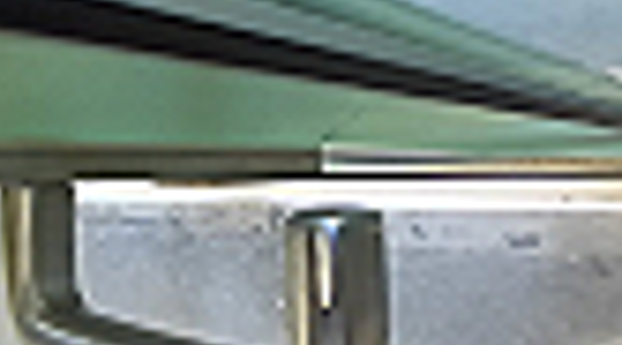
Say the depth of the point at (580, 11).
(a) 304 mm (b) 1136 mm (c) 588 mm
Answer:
b
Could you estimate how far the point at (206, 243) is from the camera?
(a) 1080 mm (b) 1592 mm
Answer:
b
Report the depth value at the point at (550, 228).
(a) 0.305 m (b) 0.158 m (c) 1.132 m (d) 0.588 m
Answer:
c
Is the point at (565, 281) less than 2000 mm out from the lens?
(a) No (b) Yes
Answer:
b
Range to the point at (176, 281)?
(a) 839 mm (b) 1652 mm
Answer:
b
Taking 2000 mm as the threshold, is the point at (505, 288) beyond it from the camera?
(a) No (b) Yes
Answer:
a
